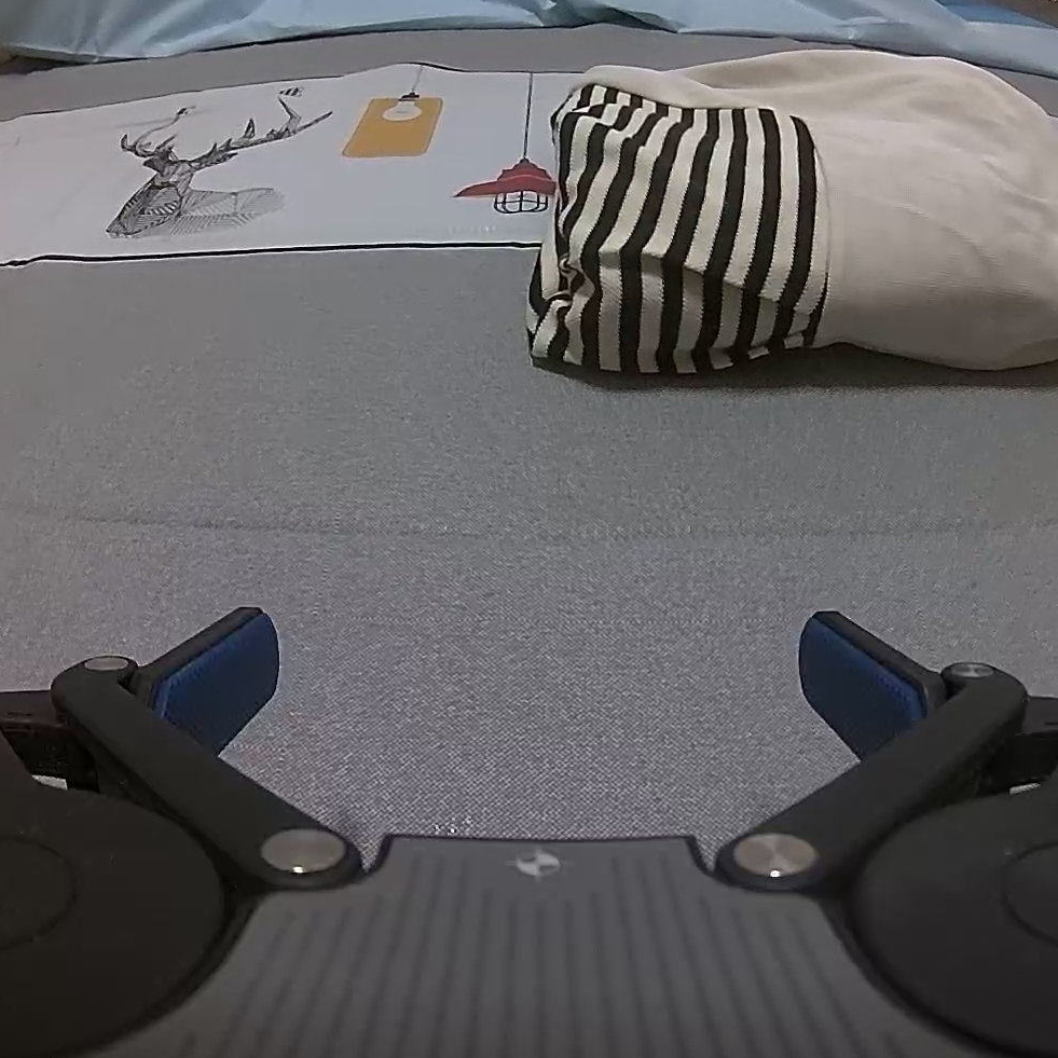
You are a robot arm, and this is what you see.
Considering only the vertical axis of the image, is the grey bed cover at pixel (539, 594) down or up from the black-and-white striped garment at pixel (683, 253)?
down

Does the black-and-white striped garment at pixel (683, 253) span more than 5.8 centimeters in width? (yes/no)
yes

